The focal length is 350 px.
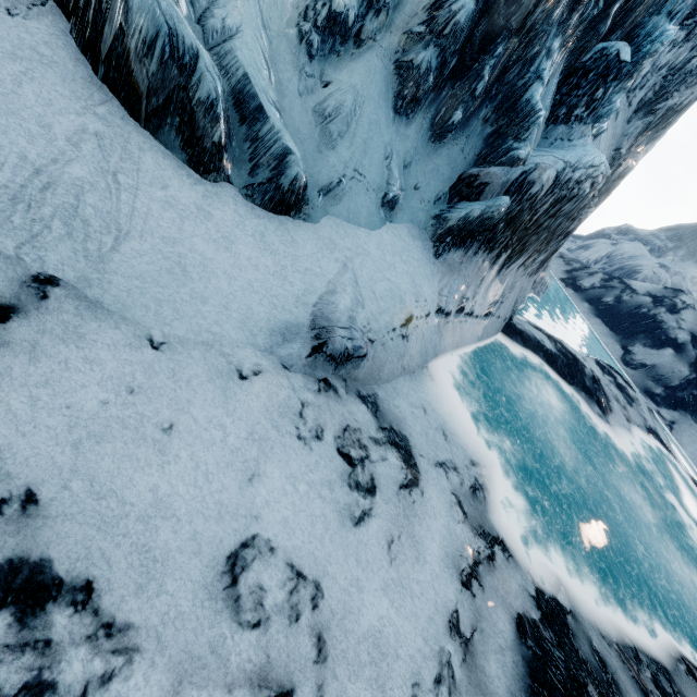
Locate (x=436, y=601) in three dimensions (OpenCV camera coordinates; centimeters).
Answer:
(130, 376, 518)

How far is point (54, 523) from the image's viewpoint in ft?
10.2

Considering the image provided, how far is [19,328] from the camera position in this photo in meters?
3.73

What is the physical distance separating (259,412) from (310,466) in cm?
108

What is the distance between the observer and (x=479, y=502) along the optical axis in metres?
7.51

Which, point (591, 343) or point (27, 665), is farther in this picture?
point (591, 343)

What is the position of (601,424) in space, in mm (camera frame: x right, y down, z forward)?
(11795, 3526, 16234)

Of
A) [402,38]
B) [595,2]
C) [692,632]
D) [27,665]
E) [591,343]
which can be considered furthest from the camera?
[591,343]

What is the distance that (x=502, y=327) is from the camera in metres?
15.0

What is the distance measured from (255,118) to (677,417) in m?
33.7

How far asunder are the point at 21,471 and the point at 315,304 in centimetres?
454

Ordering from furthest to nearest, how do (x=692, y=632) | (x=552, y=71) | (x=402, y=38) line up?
1. (x=692, y=632)
2. (x=552, y=71)
3. (x=402, y=38)

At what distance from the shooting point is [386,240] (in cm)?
855

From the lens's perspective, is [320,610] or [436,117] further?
[436,117]

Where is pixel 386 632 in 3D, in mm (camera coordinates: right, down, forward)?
(481, 3628, 4457)

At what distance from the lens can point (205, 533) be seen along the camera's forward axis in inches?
150

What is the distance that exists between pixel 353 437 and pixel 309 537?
1737 millimetres

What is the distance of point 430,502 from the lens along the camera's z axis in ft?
20.5

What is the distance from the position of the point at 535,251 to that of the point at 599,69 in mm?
5184

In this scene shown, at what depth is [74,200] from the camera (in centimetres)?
452

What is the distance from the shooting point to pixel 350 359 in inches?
261

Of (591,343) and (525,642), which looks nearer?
(525,642)

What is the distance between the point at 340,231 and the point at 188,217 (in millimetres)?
3210
